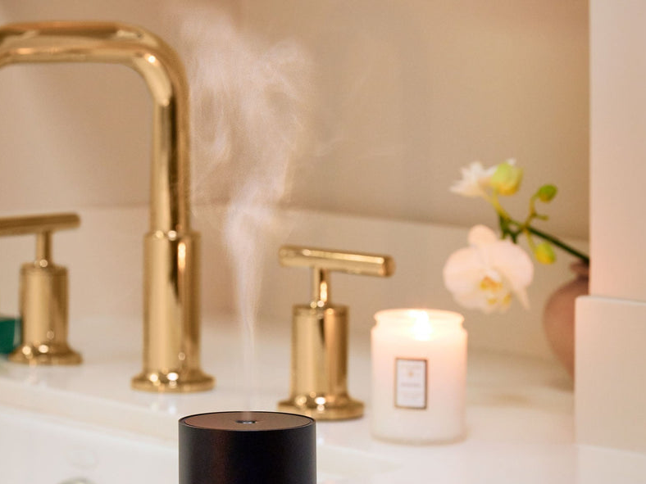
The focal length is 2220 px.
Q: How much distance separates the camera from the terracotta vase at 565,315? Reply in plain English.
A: 1.70 meters from the camera.
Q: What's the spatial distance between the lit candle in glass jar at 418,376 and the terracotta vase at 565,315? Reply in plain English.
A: Estimated: 0.20 meters.
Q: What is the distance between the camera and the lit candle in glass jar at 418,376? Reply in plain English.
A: That's 1.55 meters.
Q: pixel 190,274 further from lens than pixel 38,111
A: No
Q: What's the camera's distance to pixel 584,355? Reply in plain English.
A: 1.52 meters from the camera.
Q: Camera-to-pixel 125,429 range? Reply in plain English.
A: Around 1.65 meters.
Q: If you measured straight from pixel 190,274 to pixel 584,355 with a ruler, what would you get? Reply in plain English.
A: 0.35 meters
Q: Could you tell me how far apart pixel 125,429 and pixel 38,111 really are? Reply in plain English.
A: I'd say 0.51 meters.
